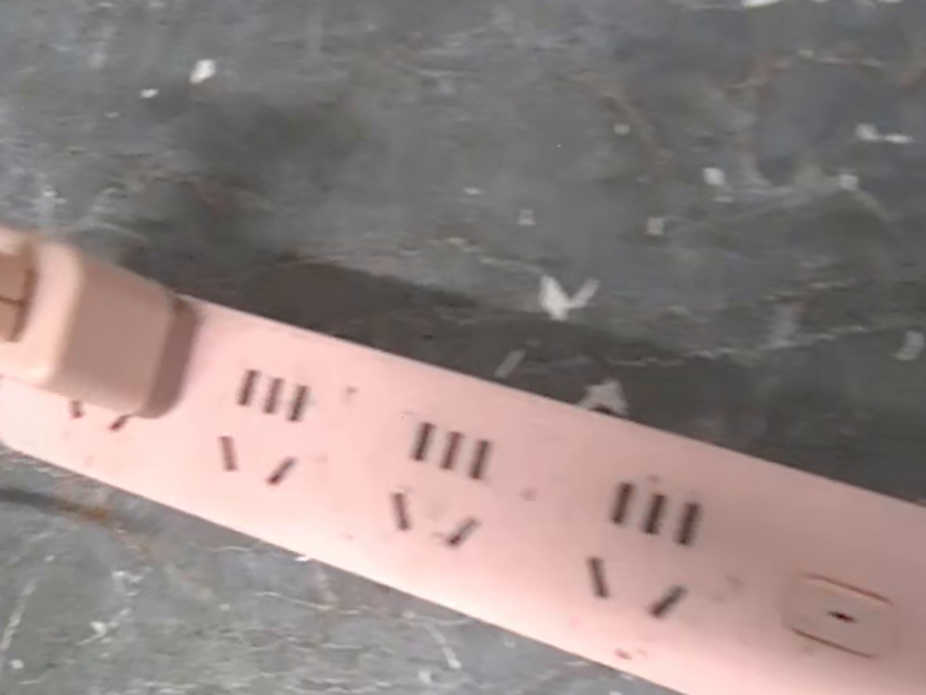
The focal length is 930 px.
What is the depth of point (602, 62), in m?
0.216
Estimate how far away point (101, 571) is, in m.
0.246
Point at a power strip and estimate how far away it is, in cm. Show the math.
Pixel: (885, 626)
Endpoints: (507, 627), (582, 410)
Size in the image = √((582 − 507)² + (627 − 410)²) = 230 px
True size ≈ 4.3 cm
Depth = focal length × true size / size in the image = 930 × 4.3 / 230 = 17.4 cm
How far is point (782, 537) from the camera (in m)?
0.173
